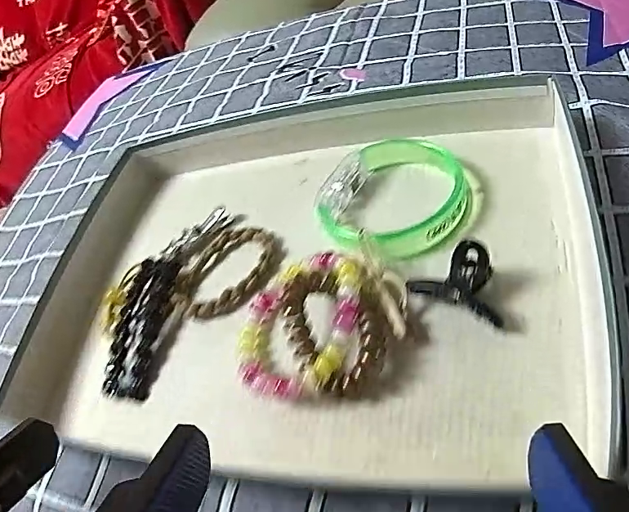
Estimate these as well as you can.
The actual distance between point [309, 106] and point [0, 269] is close to 0.314 m.
The actual distance between point [460, 415] and point [116, 334] is close to 0.180 m.
The actual distance between point [33, 150] and point [472, 248] is close to 1.377 m.
For point [444, 470] versus point [0, 269], the deeper object is point [0, 269].
The camera is separated from point [116, 334] by 0.254 m.
Out of point [309, 106] and point [33, 150], the one further from the camera is point [33, 150].
